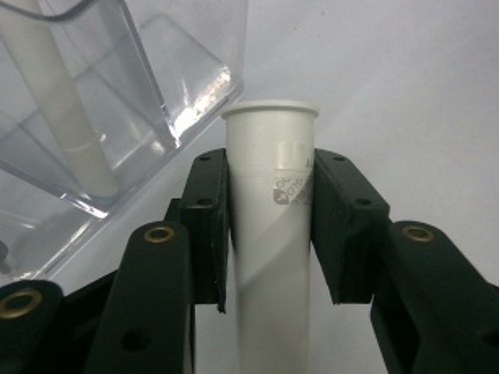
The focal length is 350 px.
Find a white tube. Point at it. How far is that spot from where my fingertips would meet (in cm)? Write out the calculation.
Where the fingertips would meet: at (261, 180), depth ~ 10.8 cm
White tube: at (270, 212), depth ~ 8.4 cm
Ahead = object depth - fingertip depth = 8.4 - 10.8 = -2.4 cm
Right of the fingertips ~ 0.1 cm
Down from the fingertips ~ 0.9 cm
Distance = sqrt(ahead**2 + right**2 + down**2) = sqrt((-2.4)**2 + 0.1**2 + 0.9**2) = 2.6 cm
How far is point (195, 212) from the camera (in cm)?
7.3
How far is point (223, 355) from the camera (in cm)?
13.3
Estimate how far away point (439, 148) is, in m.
0.154
